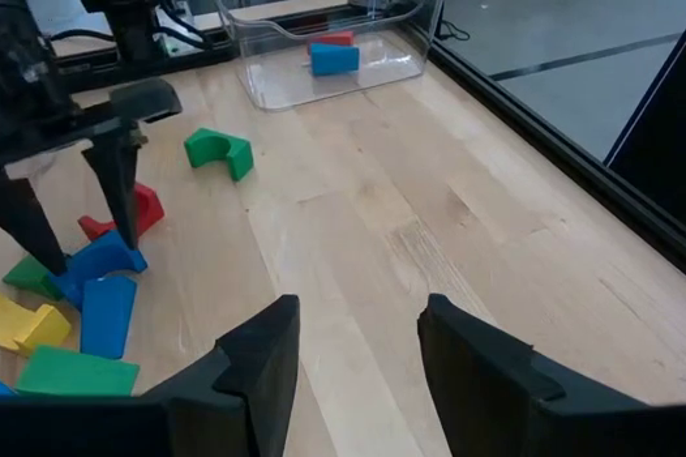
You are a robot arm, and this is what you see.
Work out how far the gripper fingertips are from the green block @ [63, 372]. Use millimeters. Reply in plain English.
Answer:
247 mm from the fingertips.
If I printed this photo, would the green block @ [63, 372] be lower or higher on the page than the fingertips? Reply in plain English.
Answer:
The green block @ [63, 372] is lower in the photo.
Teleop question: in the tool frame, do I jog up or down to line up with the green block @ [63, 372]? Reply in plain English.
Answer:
Shift down.
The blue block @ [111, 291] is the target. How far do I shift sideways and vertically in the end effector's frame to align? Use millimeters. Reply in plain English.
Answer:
Move 167 mm to the left and 90 mm down.
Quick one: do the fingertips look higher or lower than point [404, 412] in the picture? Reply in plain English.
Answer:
In the picture, the fingertips appear higher than point [404, 412].
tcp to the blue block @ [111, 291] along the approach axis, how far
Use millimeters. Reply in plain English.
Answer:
Roughly 177 mm.
